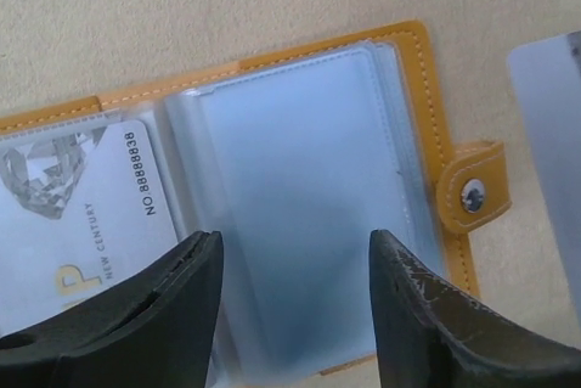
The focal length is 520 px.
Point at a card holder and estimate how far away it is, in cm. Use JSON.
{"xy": [293, 156], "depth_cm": 15.5}
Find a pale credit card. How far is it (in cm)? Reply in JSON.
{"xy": [54, 189], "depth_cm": 14.7}
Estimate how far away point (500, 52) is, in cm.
17.5
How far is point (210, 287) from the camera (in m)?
0.130
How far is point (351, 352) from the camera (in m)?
0.166
